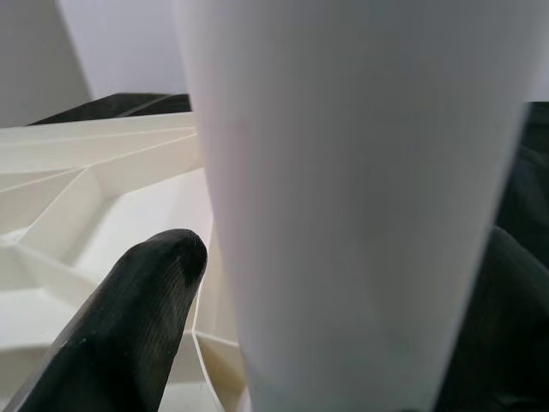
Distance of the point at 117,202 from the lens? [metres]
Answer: 0.28 m
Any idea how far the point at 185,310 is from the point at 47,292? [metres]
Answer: 0.16 m
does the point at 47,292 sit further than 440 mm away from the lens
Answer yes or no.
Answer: No
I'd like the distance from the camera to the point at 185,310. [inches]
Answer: 3 in
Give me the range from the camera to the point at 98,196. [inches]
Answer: 11 in
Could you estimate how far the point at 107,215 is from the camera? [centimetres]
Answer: 26 cm
